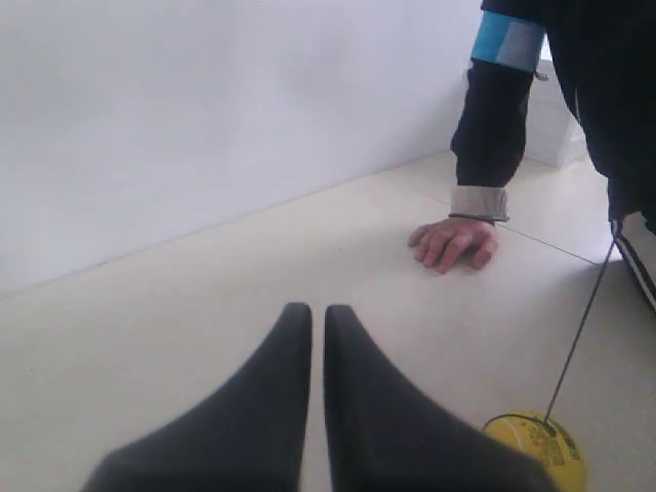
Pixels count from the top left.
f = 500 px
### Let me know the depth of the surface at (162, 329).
21.4 inches

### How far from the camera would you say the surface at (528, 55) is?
30.3 inches

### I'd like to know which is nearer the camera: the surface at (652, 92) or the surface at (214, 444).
the surface at (214, 444)

